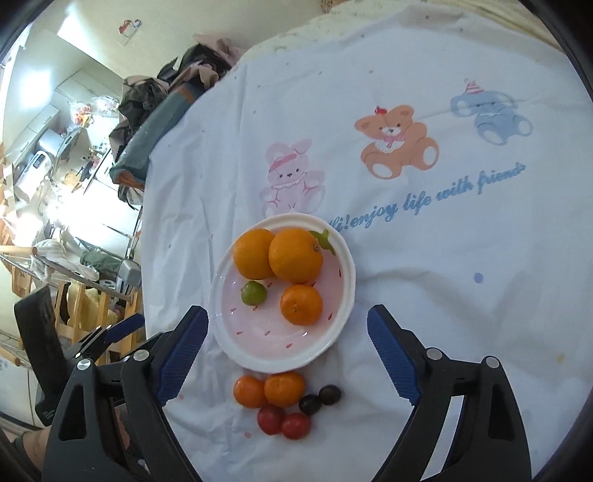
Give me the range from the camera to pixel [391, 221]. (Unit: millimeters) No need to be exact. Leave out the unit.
227
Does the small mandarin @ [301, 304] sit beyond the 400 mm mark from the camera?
No.
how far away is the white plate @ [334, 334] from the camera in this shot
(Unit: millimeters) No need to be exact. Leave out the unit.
205
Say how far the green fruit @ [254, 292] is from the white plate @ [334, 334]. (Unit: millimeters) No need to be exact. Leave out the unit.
116
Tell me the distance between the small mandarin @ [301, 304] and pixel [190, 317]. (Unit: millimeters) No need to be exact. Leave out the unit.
145
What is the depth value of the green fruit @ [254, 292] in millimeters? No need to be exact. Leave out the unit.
277
